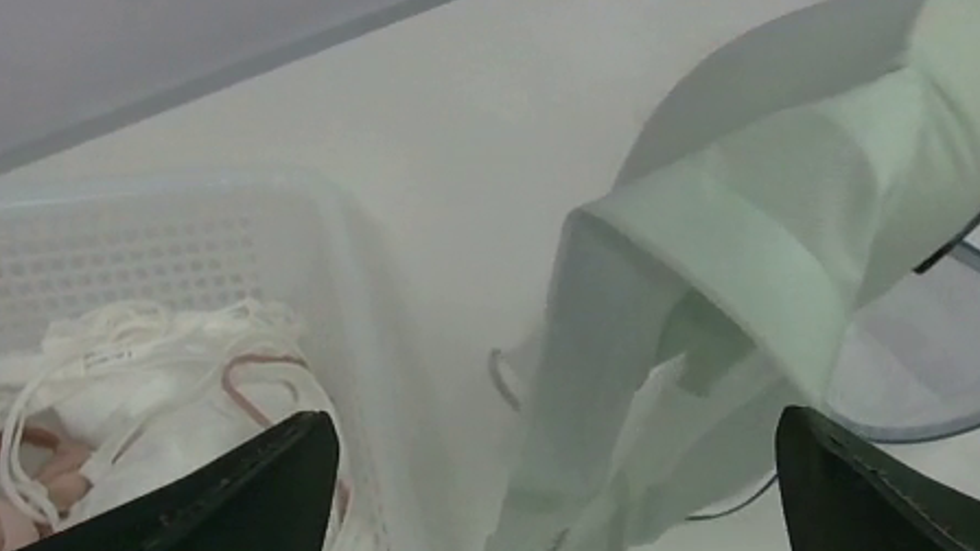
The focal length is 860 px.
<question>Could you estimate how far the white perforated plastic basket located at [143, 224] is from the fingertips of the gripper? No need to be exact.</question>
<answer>Approximately 41 centimetres.</answer>
